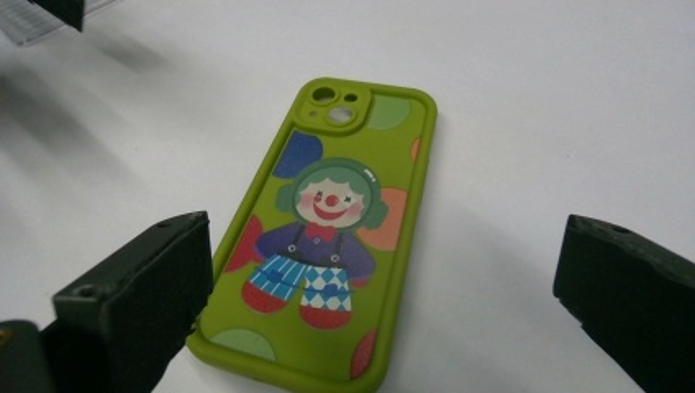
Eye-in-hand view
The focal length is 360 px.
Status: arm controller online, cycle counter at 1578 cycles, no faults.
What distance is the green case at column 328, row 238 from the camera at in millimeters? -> Around 146mm.
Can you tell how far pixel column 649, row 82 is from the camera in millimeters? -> 196mm, roughly.
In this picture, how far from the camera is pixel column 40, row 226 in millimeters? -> Its depth is about 173mm.
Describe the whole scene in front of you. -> A green phone case lies on a plain white surface, with its camera cutouts toward the top of the view and a cartoon clown in a purple top and blue-and-white patterned trousers printed on its back. My dark gripper fingers reach in from the left and right edges. Part of a clear plastic object and some soft shadows show at the upper left.
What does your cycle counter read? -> My cycle counter reads 1578 cycles.
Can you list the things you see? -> I see a green phone case with a clown picture on it, part of a clear plastic object at the top left, and my dark gripper fingers, all against a white surface.
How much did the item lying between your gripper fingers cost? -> I can't tell what it cost from a photo.
